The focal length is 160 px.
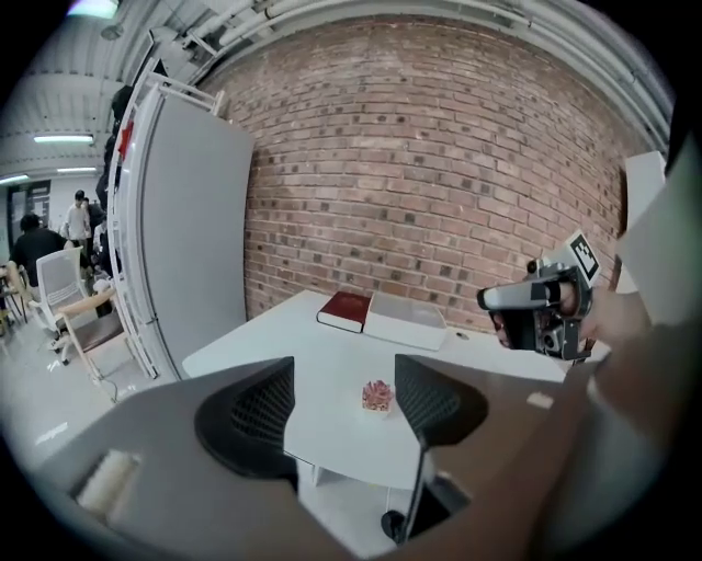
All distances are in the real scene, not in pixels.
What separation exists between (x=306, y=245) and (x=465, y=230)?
696 mm

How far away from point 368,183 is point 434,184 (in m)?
0.268

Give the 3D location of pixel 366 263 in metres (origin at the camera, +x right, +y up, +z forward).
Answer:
(0.078, 0.065, 0.709)

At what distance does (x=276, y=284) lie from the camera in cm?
88.1

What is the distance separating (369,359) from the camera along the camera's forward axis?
0.427 meters

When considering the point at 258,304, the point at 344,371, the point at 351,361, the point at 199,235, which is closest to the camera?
the point at 344,371

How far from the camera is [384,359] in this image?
1.418 feet

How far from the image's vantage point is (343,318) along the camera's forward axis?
0.536 meters

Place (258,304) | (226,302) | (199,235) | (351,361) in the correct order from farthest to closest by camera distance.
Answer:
(258,304)
(226,302)
(199,235)
(351,361)

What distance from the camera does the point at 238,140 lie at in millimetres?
559

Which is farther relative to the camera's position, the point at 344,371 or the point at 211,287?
the point at 211,287

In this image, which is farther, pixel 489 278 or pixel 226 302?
pixel 226 302

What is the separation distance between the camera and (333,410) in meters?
0.276

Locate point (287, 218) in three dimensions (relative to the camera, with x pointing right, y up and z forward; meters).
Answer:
(-0.302, 0.298, 0.769)

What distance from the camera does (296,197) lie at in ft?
2.395

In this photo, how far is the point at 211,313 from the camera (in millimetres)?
685

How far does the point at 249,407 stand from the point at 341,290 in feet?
2.380

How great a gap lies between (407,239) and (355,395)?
566 mm

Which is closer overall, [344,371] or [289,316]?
[344,371]

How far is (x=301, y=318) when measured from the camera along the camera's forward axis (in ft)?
1.885

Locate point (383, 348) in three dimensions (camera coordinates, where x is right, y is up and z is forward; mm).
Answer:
(106, -217, 478)

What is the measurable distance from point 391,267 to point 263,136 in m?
1.001

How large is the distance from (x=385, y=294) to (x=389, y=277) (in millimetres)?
76
